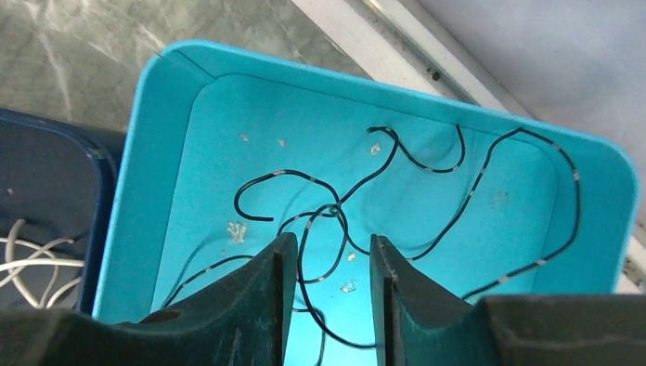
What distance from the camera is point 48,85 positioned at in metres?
0.20

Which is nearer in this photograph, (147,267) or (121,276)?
(121,276)

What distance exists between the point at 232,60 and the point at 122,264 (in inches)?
3.40

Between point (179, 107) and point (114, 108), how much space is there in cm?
4.4

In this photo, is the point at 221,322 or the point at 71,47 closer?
the point at 221,322

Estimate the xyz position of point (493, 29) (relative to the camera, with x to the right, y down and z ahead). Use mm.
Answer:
(82, -74, 191)

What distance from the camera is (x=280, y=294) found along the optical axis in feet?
0.40

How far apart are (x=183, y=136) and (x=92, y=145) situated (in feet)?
0.17

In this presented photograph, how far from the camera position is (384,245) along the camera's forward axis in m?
0.13

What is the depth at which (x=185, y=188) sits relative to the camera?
196 millimetres

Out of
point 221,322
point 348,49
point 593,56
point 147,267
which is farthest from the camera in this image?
point 348,49

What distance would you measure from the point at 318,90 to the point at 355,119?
0.02m

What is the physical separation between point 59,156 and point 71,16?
6.6cm

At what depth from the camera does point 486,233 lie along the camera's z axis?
19.5 cm

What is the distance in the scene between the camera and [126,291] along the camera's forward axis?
0.538 ft

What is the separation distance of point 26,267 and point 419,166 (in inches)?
7.53

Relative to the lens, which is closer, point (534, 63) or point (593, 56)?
point (593, 56)

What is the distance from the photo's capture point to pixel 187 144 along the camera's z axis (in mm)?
195

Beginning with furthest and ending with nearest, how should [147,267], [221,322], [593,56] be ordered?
1. [147,267]
2. [593,56]
3. [221,322]

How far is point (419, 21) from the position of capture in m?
0.21

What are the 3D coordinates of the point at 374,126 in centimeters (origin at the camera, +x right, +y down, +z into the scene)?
(2.5, -2.7, 19.4)

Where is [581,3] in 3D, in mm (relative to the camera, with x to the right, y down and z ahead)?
(93, -65, 140)

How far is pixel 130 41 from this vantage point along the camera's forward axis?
0.20 meters
